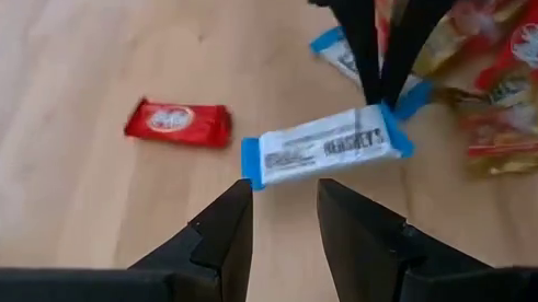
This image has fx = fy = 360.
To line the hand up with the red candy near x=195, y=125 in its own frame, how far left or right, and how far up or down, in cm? 5.2 centimeters to the left; 2.4 centimeters down
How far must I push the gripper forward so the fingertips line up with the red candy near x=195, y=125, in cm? Around 15.0 centimeters
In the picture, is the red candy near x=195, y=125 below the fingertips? No
